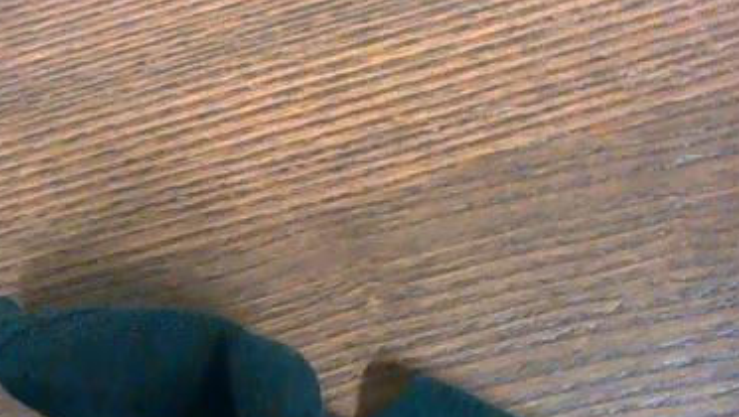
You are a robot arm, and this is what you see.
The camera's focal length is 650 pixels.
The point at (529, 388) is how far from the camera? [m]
0.115 meters
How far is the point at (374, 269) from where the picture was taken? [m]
0.119 meters
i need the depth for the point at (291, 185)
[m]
0.122 meters
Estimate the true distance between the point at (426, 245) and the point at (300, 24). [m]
0.050 meters
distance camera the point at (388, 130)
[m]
0.125 meters
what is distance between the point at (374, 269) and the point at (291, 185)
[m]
0.022 meters
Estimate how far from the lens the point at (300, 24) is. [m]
0.129 meters
